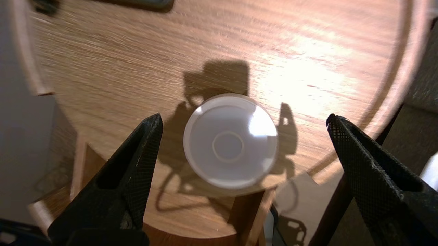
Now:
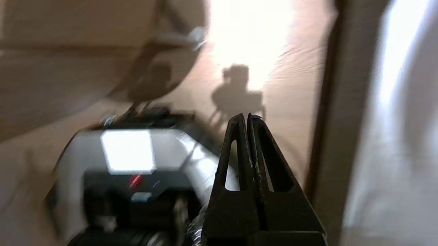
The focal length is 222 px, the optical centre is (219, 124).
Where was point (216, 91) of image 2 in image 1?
[271, 140]
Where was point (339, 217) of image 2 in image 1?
out of view
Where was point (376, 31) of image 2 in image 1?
[424, 151]
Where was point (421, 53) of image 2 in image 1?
out of view
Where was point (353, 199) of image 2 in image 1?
out of view
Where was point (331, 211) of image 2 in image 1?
out of view
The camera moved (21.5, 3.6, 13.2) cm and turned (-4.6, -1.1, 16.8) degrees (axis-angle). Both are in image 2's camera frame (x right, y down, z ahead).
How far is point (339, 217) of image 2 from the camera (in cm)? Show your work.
Match in image 1: out of view, so can't triangulate
Estimated depth: about 44.2 cm
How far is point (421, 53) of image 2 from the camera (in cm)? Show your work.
Match in image 1: out of view, so can't triangulate
Estimated depth: about 26.7 cm
